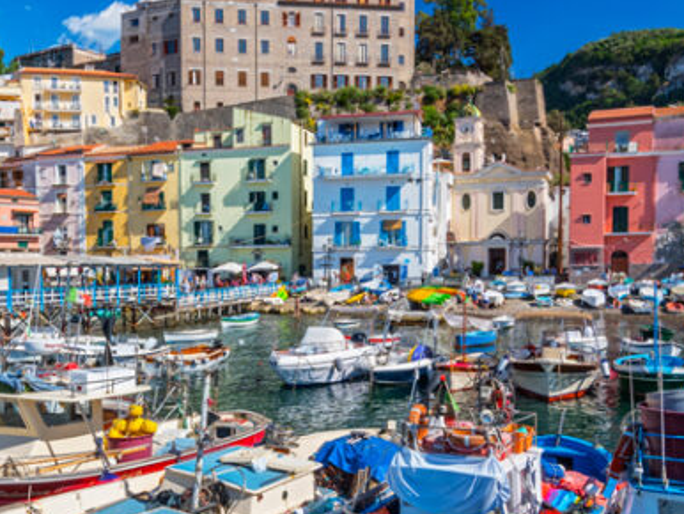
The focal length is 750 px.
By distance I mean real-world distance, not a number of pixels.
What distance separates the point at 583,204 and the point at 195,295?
32.5m

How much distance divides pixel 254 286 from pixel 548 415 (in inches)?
1271

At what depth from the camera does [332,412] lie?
2636 centimetres

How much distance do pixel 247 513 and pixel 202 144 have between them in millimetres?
56542

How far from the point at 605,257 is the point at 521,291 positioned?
1148 centimetres

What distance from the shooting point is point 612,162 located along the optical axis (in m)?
62.8

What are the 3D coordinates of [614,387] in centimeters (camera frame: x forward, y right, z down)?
(3069, 1050, 515)

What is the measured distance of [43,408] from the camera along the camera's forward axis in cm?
1429

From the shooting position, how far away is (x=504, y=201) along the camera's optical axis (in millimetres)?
66680

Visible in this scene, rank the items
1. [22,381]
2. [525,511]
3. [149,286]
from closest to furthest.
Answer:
[525,511], [22,381], [149,286]

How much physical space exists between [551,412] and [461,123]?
155 feet

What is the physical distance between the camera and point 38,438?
14.1 m

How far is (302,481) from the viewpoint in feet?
43.9

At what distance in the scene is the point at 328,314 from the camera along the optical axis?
50586 millimetres

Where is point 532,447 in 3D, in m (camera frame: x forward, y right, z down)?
(13.69, 3.33, 3.40)

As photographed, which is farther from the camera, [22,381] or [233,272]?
[233,272]

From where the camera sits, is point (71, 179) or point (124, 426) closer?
point (124, 426)

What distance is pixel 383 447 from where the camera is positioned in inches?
619

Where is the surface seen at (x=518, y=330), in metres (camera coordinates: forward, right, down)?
(45.56, 10.18, 4.38)

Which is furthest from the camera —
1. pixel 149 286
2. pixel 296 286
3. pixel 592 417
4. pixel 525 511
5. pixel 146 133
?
pixel 146 133

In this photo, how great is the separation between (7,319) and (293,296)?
21.5 meters

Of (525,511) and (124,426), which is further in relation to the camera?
(124,426)

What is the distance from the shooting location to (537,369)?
28.0 m
